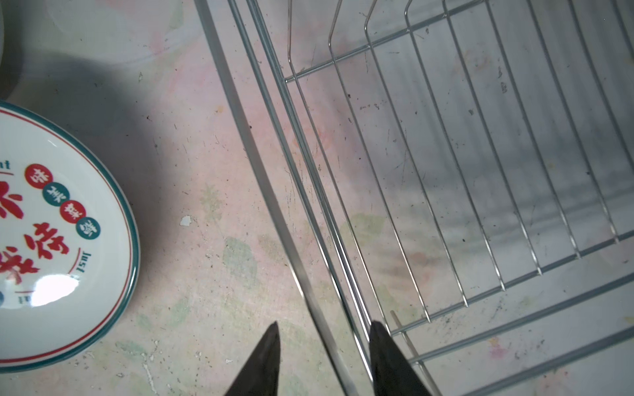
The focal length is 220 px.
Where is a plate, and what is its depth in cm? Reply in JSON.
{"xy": [69, 238], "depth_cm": 22.2}
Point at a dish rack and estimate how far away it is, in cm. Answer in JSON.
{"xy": [586, 200], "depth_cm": 19.1}
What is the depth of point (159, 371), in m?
0.231
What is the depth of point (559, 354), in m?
0.201
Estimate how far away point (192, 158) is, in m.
0.215
